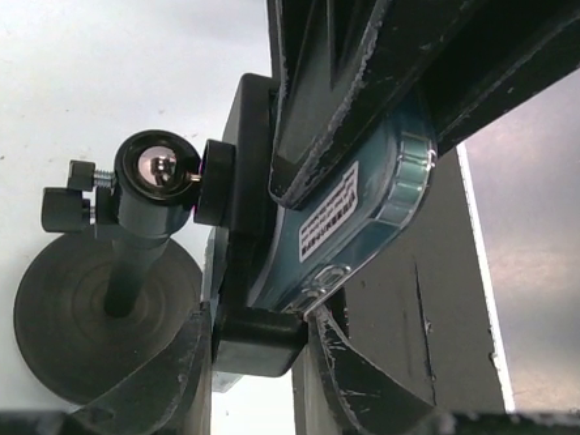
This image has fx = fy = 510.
Give the depth of the teal-edged phone at (357, 216) relative to the camera. A rough figure will do. Don't use digits.
four inches
I'd like the distance from the camera to the point at (574, 54). A rough figure will do. Don't use digits.
four inches
Does the point at (38, 43) lie farther from the camera than the point at (81, 271)? Write 1 for yes and 0 for no.
1
What is the distance between the camera and the point at (182, 293)? A rough figure will do. Don't use digits.
thirteen inches
what is the distance from camera to the point at (532, 331) minus the distance to the black round-based phone stand at (63, 322)
A rough figure will do. Don't use digits.
five inches
Under 20 inches from the camera, the point at (438, 344)? Write 1 for yes and 0 for no.
1
